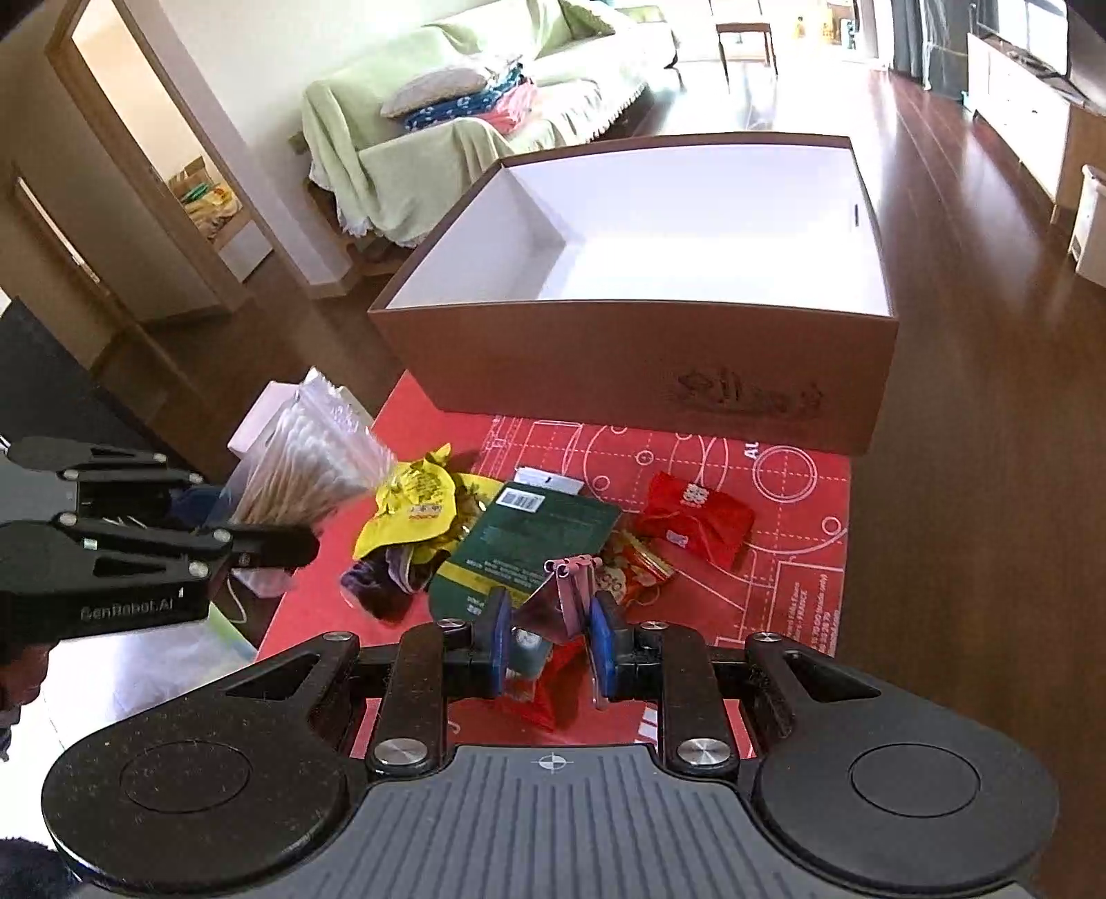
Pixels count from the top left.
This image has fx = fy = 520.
**how far away is the red packet located at (704, 523) from the camera in this shot
Options: 17 inches | 7 inches | 11 inches**
11 inches

**I'm wondering whether the red packet located at (704, 523) is less wide than 3 inches.
Options: No | Yes**
Yes

